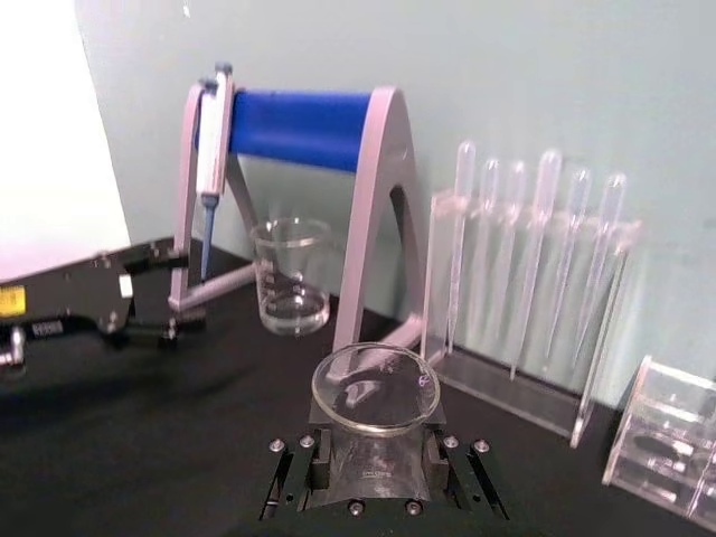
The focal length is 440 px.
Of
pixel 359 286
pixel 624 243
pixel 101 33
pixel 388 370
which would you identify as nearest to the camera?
pixel 388 370

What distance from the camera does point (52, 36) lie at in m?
0.832

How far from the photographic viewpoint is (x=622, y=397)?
0.398m

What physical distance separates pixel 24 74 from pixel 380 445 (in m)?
1.014

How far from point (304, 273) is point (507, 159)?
0.790ft

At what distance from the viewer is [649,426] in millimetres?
359

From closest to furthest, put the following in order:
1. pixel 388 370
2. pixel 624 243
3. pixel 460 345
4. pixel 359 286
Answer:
1. pixel 388 370
2. pixel 624 243
3. pixel 359 286
4. pixel 460 345

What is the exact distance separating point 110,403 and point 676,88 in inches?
20.80

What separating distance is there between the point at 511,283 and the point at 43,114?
36.57 inches

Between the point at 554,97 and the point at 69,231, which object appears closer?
the point at 554,97

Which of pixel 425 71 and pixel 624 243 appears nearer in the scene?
pixel 624 243

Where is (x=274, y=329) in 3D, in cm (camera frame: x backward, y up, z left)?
(-51.9, -7.1, 9.5)

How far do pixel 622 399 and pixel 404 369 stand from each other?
338 mm

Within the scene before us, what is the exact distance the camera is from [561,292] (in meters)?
0.399

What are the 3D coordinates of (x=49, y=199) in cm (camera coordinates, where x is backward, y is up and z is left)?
(-90.5, 14.3, 63.3)

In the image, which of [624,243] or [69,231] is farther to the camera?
[69,231]

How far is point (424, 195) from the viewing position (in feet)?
1.538

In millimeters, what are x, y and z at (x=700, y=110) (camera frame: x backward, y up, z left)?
(-298, 108, -236)

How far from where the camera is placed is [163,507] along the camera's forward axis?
1.020 ft

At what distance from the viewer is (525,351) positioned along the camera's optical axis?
44.5cm

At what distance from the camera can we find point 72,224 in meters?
0.948

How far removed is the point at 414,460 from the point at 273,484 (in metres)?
0.046

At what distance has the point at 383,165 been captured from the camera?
0.367 metres
